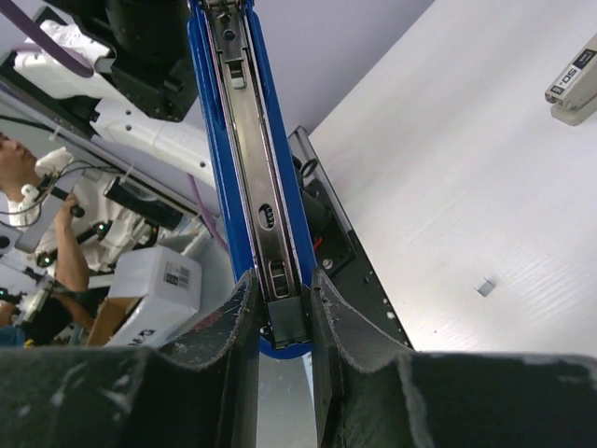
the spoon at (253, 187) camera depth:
no spoon visible
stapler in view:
yes
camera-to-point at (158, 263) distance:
69.1 centimetres
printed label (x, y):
(566, 78)
